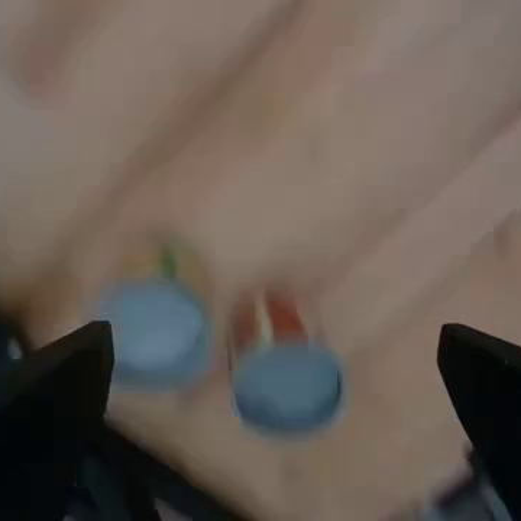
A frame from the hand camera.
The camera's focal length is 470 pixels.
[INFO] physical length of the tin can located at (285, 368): 8.7cm
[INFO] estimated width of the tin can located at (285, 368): 6.0cm
